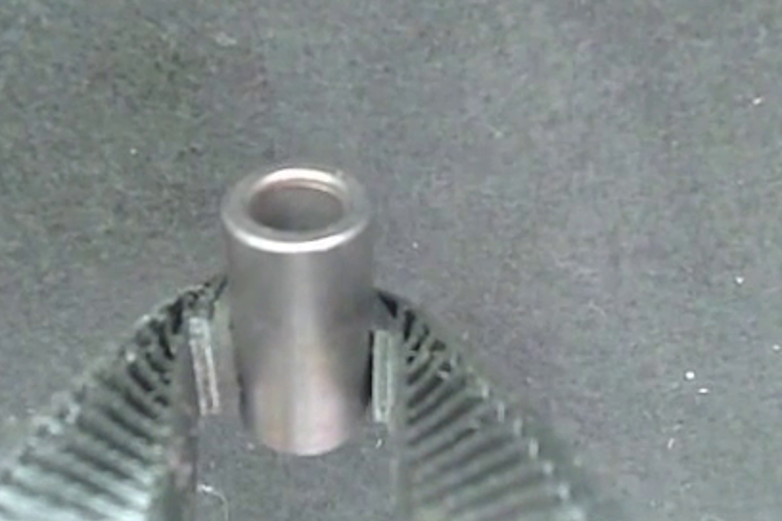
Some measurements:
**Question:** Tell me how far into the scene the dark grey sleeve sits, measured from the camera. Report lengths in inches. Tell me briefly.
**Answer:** The estimated depth of the dark grey sleeve from the camera is 4.1 inches.

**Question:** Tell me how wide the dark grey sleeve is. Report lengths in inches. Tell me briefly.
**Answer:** The width across the dark grey sleeve works out to 0.8 inches.

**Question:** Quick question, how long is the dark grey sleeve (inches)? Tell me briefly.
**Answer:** The longest measurement of the dark grey sleeve is around 1.6 inches.

